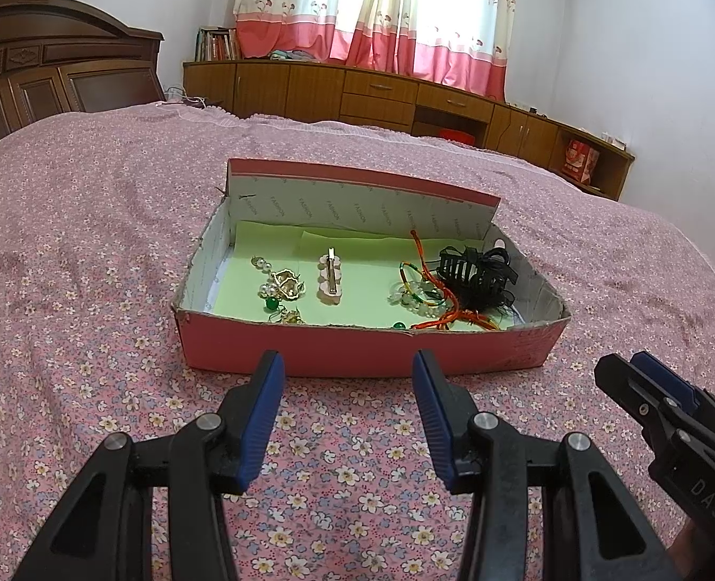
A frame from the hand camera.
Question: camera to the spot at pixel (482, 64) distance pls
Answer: 201.3 cm

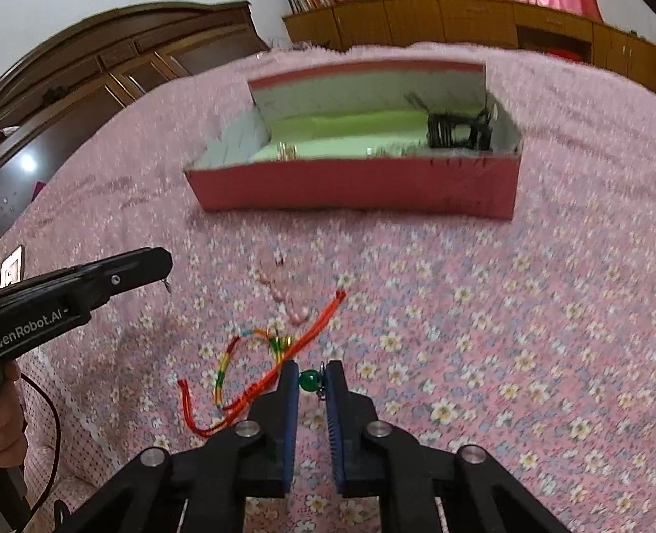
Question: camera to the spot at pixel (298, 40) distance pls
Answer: 191.2 cm

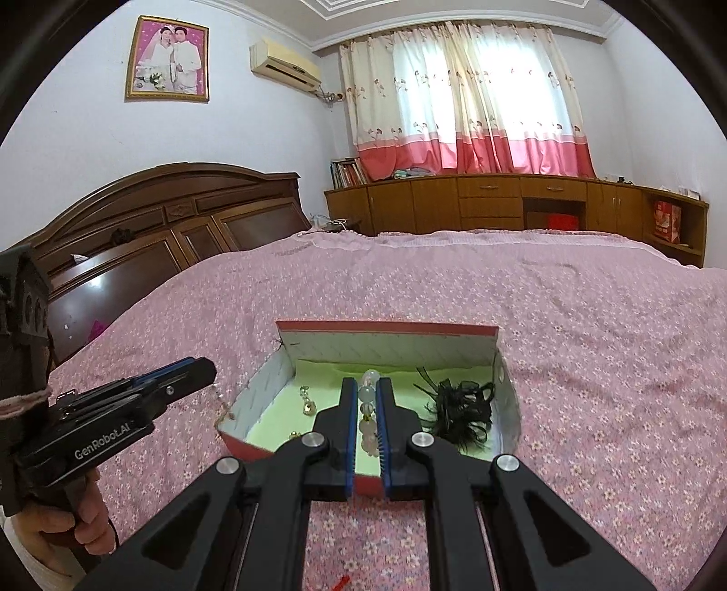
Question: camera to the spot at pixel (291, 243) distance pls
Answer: 115.1 cm

